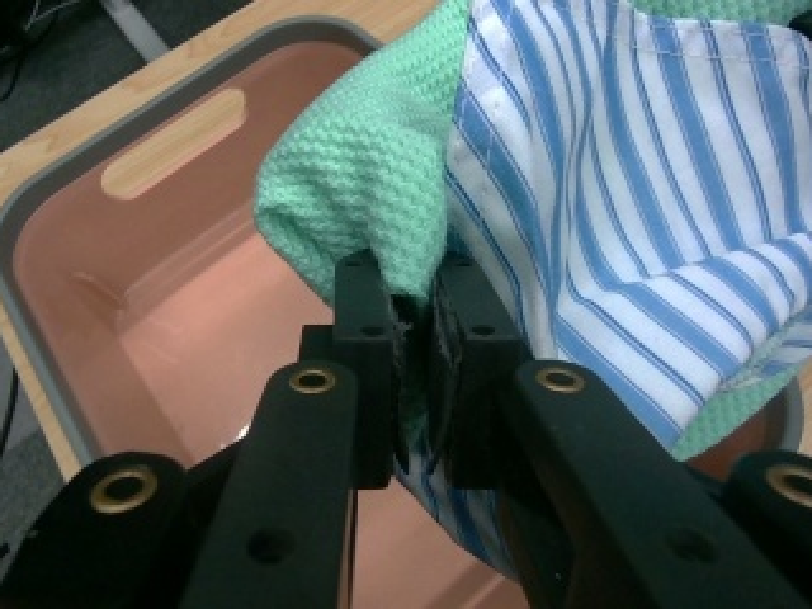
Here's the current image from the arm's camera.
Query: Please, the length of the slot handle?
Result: Probably 83 millimetres.
